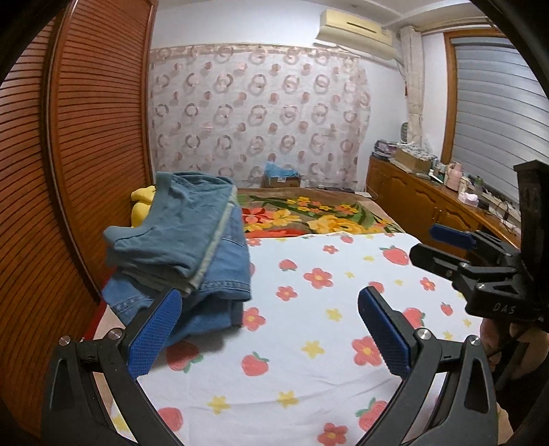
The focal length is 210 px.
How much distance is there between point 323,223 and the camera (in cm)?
113.7

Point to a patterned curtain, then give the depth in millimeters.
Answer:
[257,120], 1841 millimeters

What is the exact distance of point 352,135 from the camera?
1.95m

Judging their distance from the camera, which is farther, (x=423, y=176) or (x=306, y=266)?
(x=423, y=176)

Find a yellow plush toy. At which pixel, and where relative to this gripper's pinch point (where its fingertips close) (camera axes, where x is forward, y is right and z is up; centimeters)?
[141, 206], offset (75.0, -61.2, 16.1)

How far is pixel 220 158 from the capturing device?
6.496ft

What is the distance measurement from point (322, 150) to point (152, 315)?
2219mm

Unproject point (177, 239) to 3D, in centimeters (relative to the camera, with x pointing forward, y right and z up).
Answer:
(23.9, -11.0, -0.8)

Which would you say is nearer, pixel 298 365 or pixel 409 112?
pixel 298 365

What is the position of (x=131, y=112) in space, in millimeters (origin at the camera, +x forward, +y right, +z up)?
(782, -697, 613)

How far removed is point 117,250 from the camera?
202mm

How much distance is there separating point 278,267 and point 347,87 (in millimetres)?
2179

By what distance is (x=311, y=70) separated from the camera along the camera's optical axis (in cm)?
160.9

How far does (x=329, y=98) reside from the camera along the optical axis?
1.76 m

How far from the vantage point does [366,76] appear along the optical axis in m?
1.63

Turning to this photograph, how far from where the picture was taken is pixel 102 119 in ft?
1.85

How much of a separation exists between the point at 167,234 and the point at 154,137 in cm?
209.1

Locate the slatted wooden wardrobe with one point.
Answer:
[69, 172]

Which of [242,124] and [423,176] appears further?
[242,124]

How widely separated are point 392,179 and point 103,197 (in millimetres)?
2217

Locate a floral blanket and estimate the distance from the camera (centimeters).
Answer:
[309, 216], 120.1 centimeters
